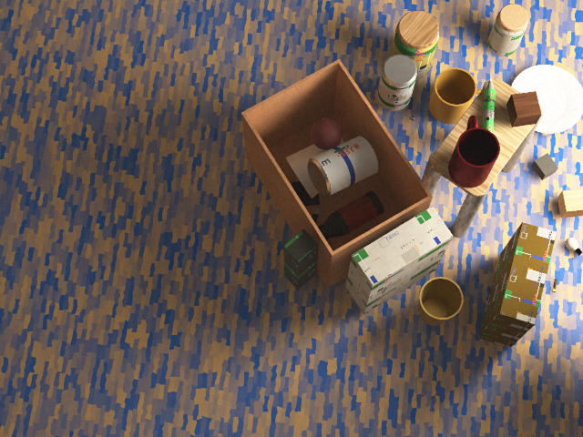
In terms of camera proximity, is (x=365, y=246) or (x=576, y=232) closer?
(x=365, y=246)

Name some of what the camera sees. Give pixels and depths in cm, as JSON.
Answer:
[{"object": "can", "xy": [342, 166], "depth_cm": 184.3}, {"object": "jar", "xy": [508, 29], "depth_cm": 199.3}]

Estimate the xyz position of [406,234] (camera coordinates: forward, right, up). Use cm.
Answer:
(175.2, 19.2, -2.7)

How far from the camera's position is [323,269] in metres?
1.884

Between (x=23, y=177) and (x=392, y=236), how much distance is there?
74.1cm

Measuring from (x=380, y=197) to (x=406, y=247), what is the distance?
0.897 feet

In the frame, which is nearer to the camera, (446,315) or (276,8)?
(446,315)

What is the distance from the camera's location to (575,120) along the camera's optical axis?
2.038 meters

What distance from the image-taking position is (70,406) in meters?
1.886

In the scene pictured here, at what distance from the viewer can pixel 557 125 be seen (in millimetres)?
2039

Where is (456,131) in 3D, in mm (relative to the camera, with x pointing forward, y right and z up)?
(1780, 280, 147)

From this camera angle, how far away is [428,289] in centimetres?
188.6

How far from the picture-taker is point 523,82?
81.36 inches

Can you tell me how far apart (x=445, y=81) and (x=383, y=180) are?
238mm

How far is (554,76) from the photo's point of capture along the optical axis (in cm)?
207.2

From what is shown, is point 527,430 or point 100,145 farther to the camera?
point 100,145

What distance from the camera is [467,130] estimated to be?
65.97 inches

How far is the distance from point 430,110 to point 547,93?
23.3 centimetres
